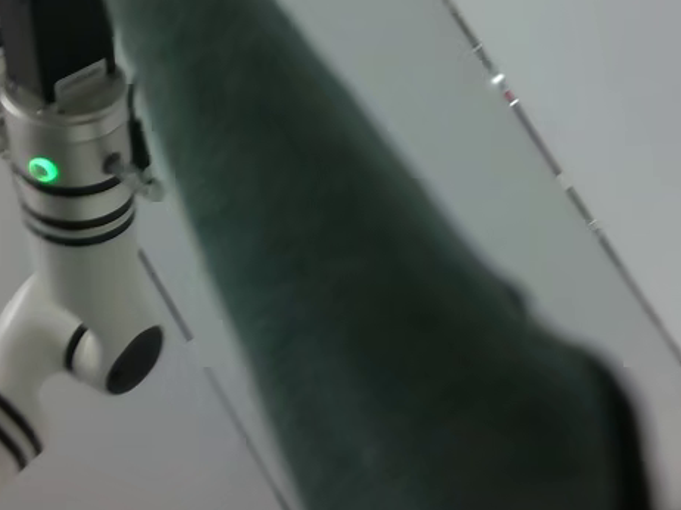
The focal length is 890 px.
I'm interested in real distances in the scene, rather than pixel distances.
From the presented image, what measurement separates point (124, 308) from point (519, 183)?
0.480m

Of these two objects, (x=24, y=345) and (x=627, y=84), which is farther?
(x=627, y=84)

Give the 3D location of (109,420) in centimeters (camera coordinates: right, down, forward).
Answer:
(-19.9, 14.3, 77.6)

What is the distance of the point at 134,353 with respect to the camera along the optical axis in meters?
0.528

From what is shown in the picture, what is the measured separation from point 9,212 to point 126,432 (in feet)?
0.717

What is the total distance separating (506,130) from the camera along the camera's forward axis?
0.875 metres

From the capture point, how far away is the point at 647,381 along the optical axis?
850 mm

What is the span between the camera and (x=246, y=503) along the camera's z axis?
781mm

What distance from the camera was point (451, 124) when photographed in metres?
0.869

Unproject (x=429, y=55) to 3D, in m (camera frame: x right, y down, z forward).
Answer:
(0.088, -0.197, 0.878)

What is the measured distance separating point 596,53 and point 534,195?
0.155 meters

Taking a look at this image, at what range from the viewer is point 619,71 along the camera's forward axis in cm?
75.7

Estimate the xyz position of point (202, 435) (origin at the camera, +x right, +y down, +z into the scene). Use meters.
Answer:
(-0.121, 0.158, 0.786)

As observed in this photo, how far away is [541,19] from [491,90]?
97 mm

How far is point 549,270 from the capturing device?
0.857 m

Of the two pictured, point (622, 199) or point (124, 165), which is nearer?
point (124, 165)

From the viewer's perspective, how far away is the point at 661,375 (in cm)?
85.3

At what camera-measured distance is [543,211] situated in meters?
0.866

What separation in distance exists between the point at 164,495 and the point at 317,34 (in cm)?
45.0

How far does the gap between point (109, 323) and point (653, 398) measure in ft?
1.826

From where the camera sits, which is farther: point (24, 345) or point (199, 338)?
point (199, 338)
